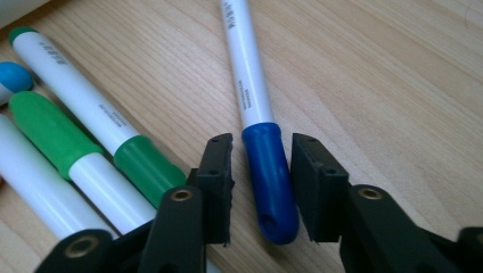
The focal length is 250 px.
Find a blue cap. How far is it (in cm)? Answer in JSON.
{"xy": [277, 213], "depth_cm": 8.0}
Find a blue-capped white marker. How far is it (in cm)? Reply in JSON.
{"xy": [15, 79], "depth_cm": 11.4}
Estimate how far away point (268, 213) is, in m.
0.081
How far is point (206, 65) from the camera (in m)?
0.132
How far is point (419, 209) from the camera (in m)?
0.109
